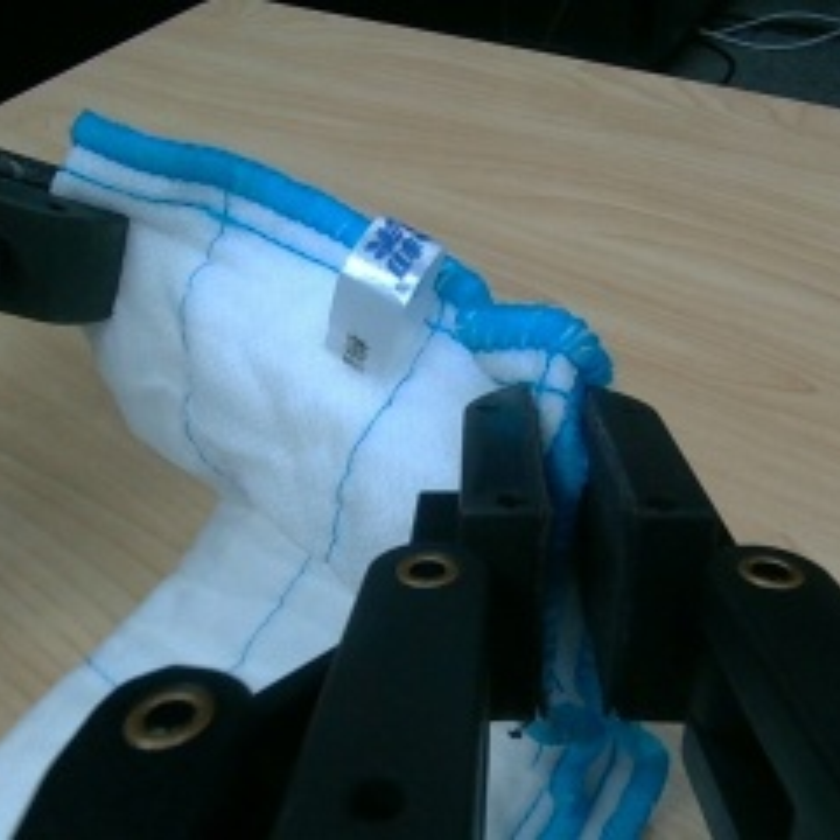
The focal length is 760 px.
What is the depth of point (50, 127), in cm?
44.9
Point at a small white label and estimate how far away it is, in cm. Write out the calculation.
Pixel: (383, 295)
Opposite edges: (366, 367), (402, 224)
Apparent span = √((402 − 366)² + (367 − 224)²) = 147 px
Real span ≈ 2.1 cm
Distance from the camera = focal length × real span / apparent span = 760 × 2.1 / 147 = 10.9 cm
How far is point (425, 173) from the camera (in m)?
0.369
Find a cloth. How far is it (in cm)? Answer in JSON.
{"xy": [316, 439], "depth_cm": 13.3}
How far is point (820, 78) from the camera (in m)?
1.623
